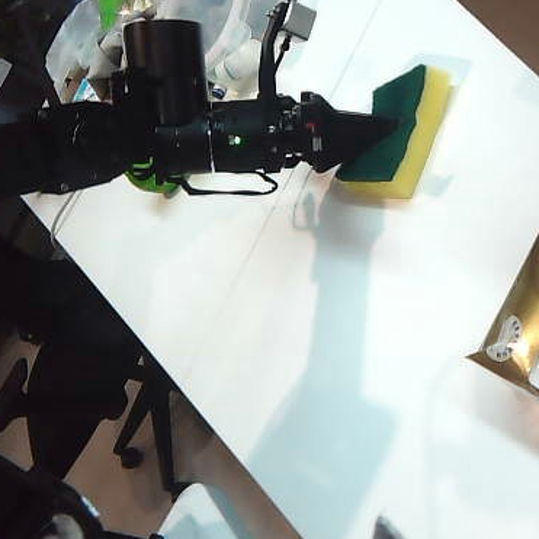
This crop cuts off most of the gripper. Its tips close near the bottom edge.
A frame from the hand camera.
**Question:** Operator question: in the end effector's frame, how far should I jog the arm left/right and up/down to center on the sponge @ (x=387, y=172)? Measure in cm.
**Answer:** right 7.4 cm and down 12.1 cm

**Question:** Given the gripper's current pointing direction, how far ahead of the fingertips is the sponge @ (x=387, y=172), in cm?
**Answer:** approx. 42.1 cm

